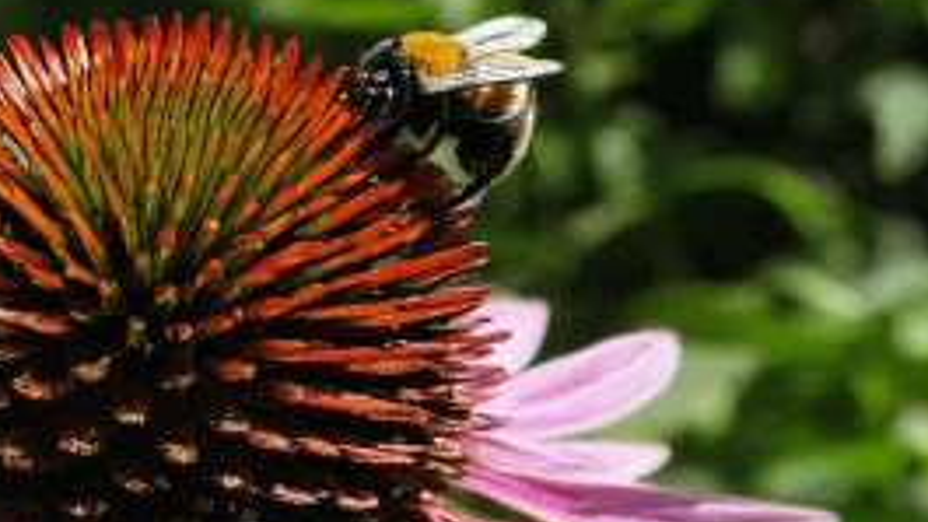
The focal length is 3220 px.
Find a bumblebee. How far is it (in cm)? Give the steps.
Pixel: (460, 92)
Endpoints: (358, 75), (537, 103)
Size in the image = sqrt((537 - 358)^2 + (103 - 75)^2) = 181 px
Physical size ≈ 1.2 cm
Distance from the camera = focal length * physical size / size in the image = 3220 * 1.2 / 181 = 21.3 cm
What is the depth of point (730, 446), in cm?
31.6
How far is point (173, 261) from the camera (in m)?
0.199
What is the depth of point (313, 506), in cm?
19.4
